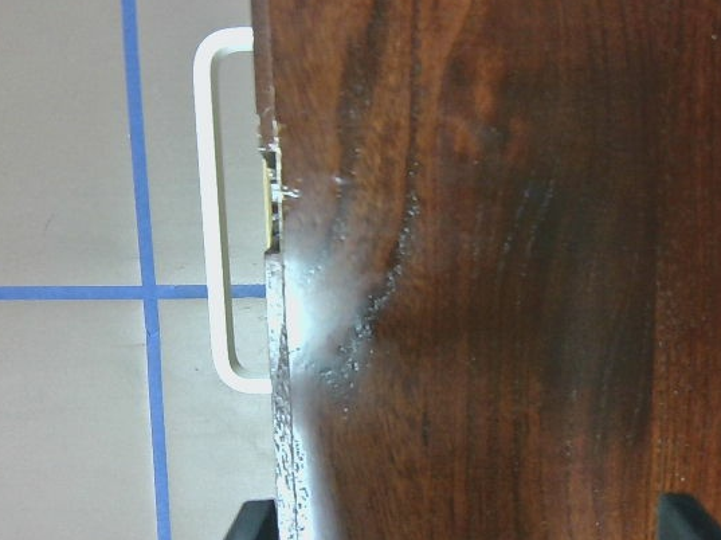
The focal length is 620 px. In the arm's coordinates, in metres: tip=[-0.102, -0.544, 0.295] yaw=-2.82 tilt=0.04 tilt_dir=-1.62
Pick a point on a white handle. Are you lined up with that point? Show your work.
White handle: pixel (236, 39)
Going straight down, the gripper lands at: (444, 415)
Offset right in the image ~ -0.086 m
Offset up in the image ~ 0.160 m
Image right, in the arm's axes = (cos(yaw), sin(yaw)) = (cos(-2.82), sin(-2.82)) = (-0.949, -0.316)
Image up, in the arm's axes = (-sin(yaw), cos(yaw)) = (0.316, -0.949)
Move = offset right * image right + offset up * image up = -0.086 * (-0.949, -0.316) + 0.160 * (0.316, -0.949) = (0.132, -0.125) m
Target = tip + move = (-0.102, -0.544) + (0.132, -0.125) = (0.030, -0.669) m
Length of the move = sqrt(0.132**2 + (-0.125)**2) = 0.182 m
Lined up (within 0.02 m)? 0.182 >= 0.02, so no
